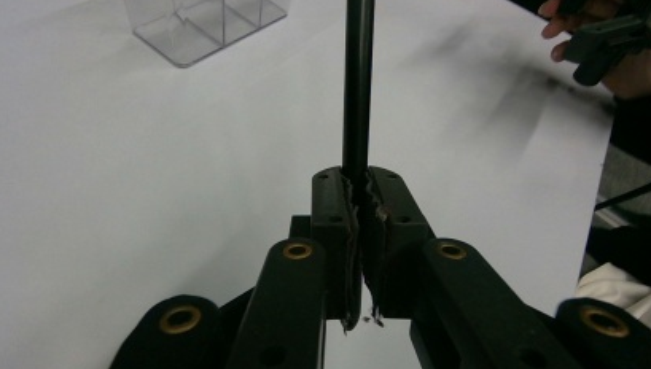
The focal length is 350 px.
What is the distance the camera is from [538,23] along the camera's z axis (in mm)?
436

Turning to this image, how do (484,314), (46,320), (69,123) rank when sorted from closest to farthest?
(484,314) → (46,320) → (69,123)

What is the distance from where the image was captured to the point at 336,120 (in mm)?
264

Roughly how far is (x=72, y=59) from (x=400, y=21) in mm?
297

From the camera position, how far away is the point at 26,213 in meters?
0.177

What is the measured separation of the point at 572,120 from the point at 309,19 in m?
0.273

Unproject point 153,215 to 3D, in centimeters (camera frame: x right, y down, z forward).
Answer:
(-9.6, 1.7, 19.2)

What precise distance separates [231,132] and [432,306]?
0.644 ft

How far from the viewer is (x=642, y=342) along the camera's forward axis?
52 mm

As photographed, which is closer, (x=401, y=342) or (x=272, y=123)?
(x=401, y=342)

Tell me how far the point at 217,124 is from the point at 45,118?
0.102 m

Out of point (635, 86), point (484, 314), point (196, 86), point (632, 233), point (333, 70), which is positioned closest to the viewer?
point (484, 314)

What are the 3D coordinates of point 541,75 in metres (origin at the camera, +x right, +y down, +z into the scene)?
(0.231, -0.116, 0.369)

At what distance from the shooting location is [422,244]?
0.076 metres

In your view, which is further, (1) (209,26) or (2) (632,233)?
(2) (632,233)

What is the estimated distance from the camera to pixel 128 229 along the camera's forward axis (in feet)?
0.604

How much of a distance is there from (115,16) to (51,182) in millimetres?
158

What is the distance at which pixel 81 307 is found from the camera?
16.0cm

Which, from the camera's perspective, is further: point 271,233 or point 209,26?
point 209,26

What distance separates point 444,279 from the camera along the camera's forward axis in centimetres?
6.3

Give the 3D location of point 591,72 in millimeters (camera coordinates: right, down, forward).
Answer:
(248, -105, 323)

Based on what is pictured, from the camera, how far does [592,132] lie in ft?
1.094

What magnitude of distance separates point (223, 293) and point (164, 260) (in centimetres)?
3.6
